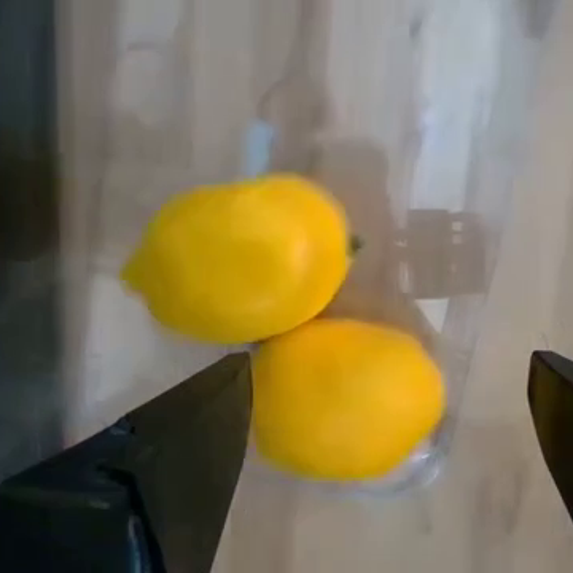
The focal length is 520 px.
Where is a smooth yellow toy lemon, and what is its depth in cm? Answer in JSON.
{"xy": [237, 268], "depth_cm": 14.4}
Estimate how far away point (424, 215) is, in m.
0.19
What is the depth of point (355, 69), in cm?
18.3
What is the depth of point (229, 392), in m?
0.09
